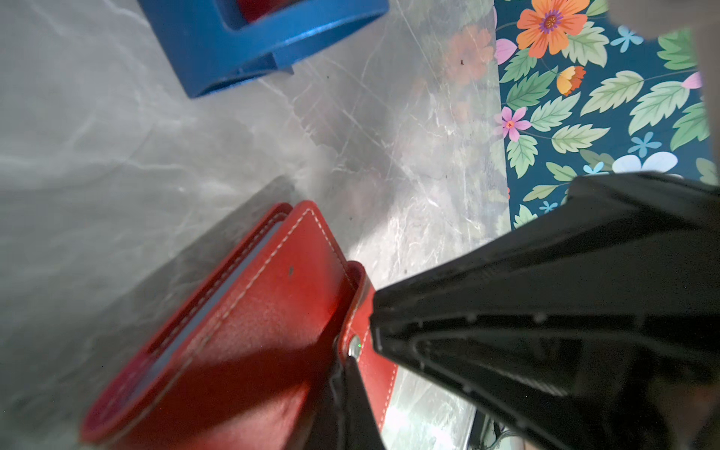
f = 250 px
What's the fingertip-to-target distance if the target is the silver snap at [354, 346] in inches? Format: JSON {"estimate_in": 0.3}
